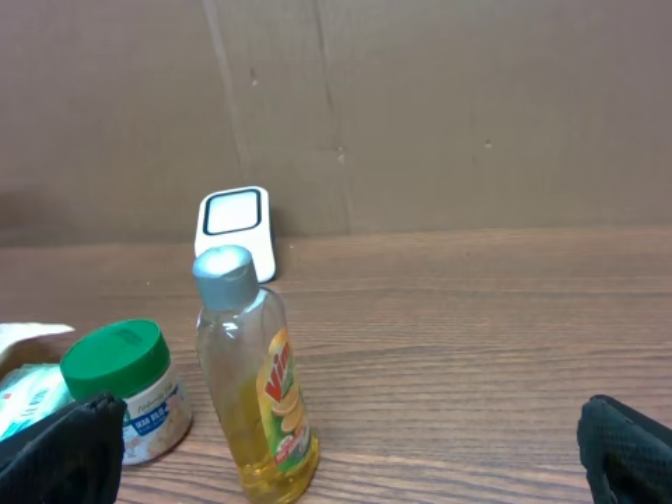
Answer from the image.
How far is the teal packet at pixel x=28, y=394 in front of your fingers, counting only the gripper's forward direction? Roughly 213mm.
Which side of the fingers is the teal packet at pixel x=28, y=394 on, and how far over? 276mm to the left.
